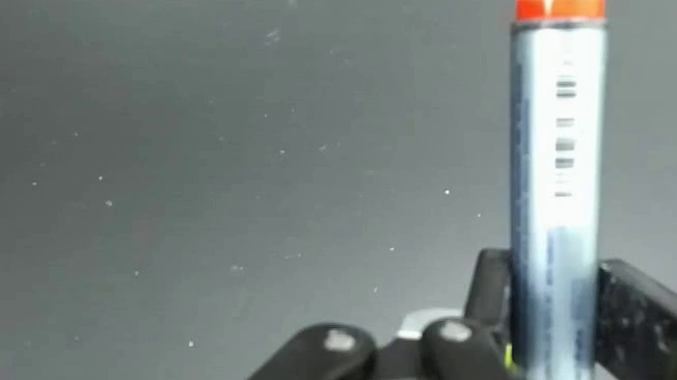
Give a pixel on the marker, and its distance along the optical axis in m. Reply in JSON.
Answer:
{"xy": [561, 145], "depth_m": 0.144}

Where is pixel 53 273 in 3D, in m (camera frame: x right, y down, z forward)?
(-0.106, 0.032, 0.297)

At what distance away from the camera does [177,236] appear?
1.018 feet

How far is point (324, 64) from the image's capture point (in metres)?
0.366

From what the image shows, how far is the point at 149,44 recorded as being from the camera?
362mm

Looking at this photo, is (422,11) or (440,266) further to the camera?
(422,11)

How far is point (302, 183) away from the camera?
32.9 cm

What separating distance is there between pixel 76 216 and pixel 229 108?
8.0 centimetres

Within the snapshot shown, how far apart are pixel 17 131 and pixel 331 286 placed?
145 millimetres

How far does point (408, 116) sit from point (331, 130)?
3.7 cm

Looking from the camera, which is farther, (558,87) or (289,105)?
(289,105)

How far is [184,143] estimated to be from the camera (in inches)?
13.15

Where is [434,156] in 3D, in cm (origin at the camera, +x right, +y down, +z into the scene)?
(4.4, -1.5, 34.3)

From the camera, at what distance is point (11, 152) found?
0.325 meters

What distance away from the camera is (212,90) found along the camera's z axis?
351 mm

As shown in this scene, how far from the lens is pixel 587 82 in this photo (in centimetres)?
14.2

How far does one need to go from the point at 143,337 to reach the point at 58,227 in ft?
0.190

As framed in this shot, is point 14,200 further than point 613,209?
No
